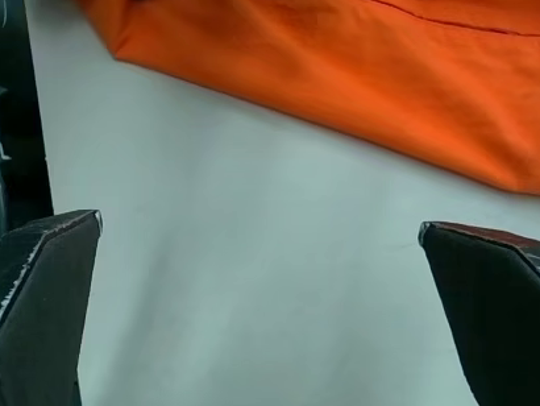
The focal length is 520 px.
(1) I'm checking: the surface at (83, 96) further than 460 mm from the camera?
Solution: No.
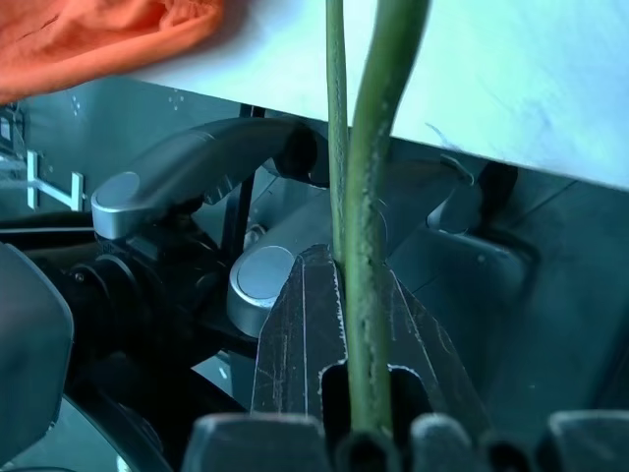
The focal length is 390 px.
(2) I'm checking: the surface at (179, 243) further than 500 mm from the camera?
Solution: No.
